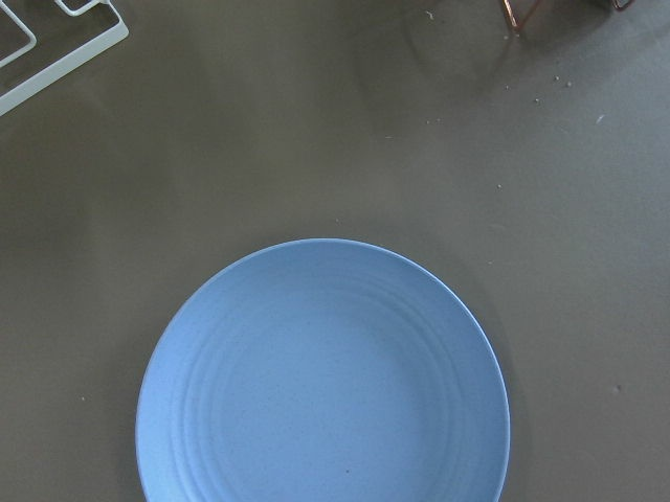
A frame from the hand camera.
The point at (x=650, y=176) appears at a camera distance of 36.3 centimeters.
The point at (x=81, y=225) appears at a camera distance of 33.3 centimeters.
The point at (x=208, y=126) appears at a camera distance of 35.1 centimeters.
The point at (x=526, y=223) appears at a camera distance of 35.1 centimeters.
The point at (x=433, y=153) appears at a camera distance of 35.7 centimeters.
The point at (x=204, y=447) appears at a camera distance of 30.8 centimeters.
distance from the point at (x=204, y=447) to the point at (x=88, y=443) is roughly 7.5 centimeters
